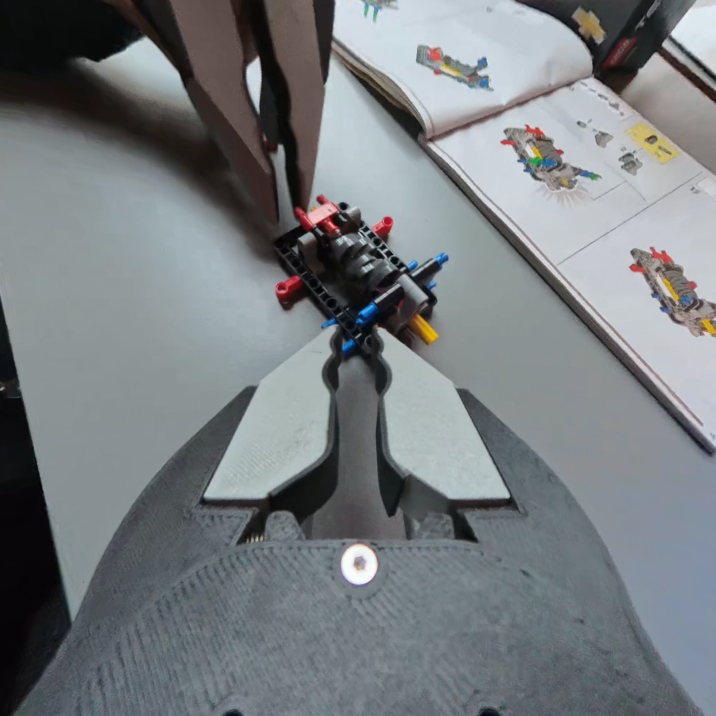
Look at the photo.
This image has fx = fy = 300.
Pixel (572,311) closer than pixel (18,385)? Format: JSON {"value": false}
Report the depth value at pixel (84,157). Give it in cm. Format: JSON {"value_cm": 19.4}
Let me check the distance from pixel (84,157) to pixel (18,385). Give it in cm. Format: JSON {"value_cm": 14.9}
